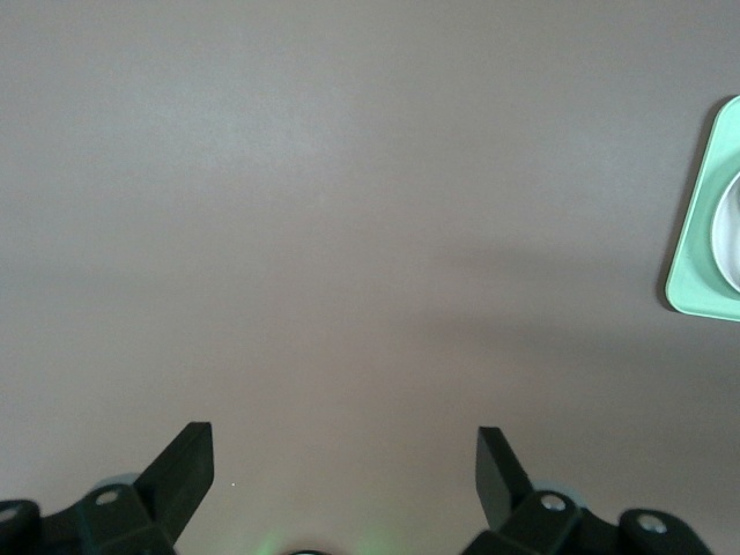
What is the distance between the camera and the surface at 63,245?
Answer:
588 millimetres
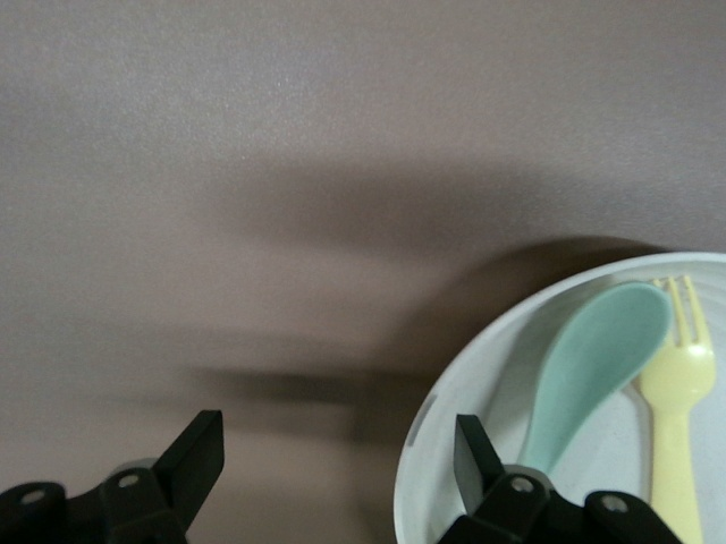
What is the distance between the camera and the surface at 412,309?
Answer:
180 millimetres
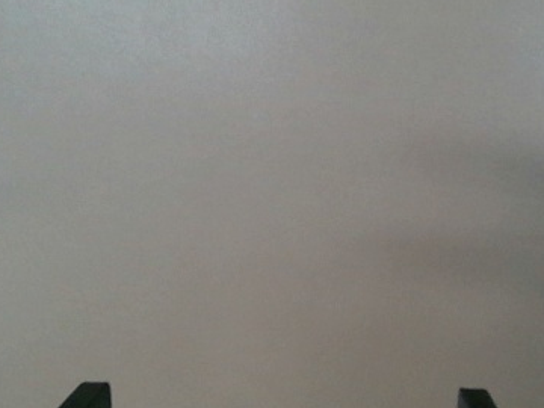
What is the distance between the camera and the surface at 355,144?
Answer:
571 millimetres
